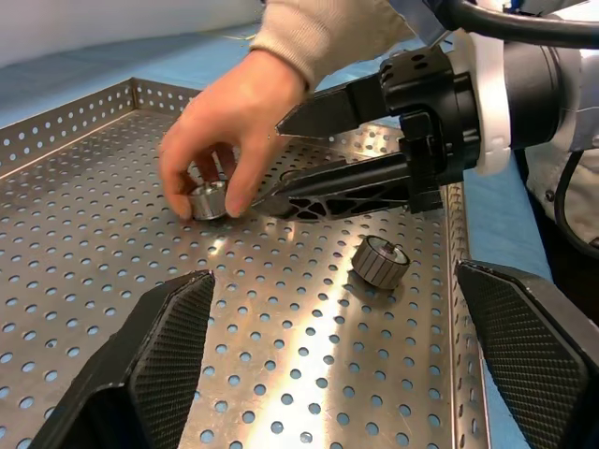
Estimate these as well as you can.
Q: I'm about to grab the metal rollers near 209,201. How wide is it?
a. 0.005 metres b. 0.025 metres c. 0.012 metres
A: b
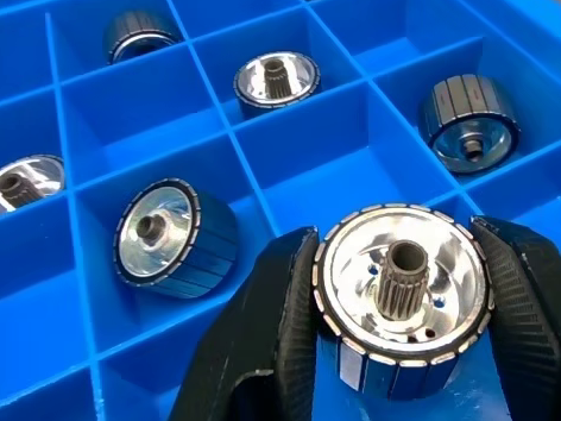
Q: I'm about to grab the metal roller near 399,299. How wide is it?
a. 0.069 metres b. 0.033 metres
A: b
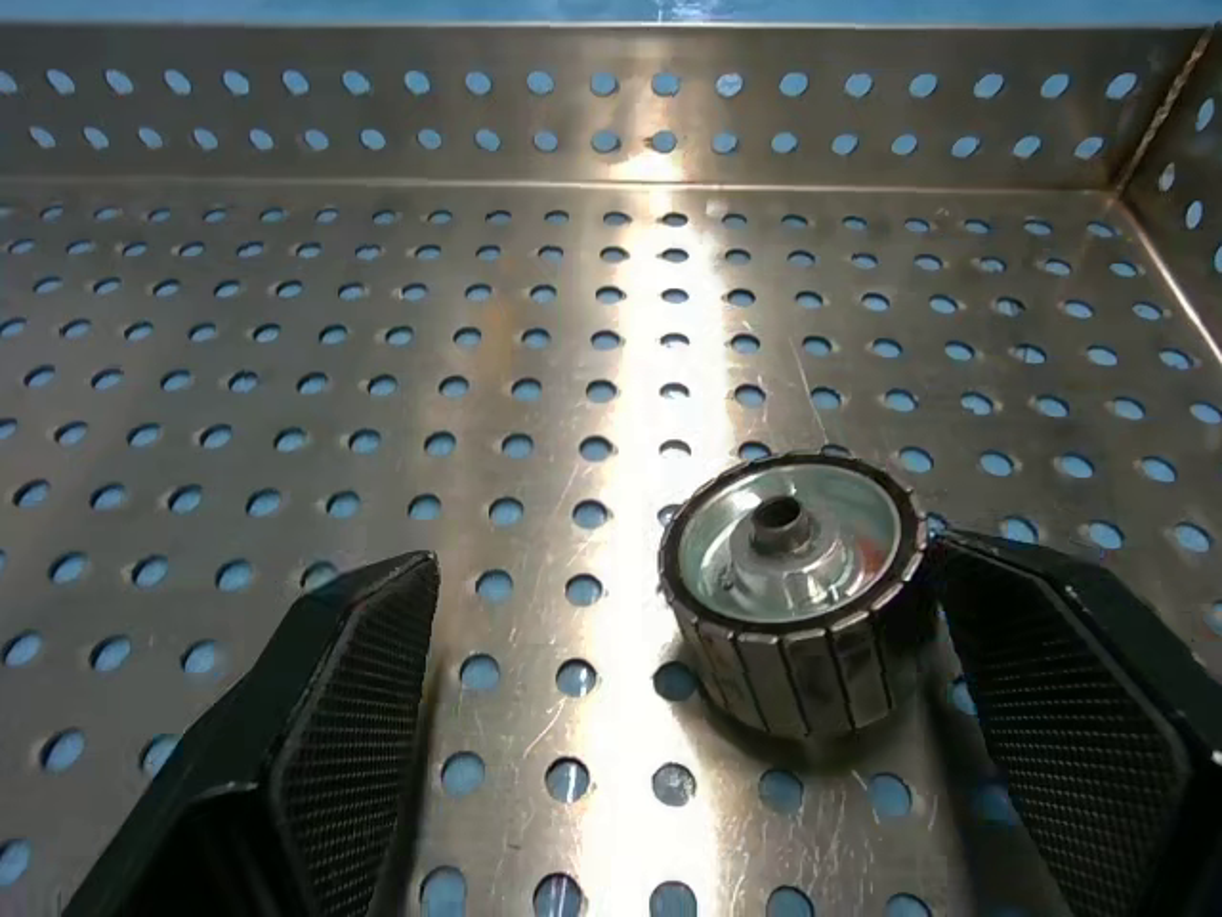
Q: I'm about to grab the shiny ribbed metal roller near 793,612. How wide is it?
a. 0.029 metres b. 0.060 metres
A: a
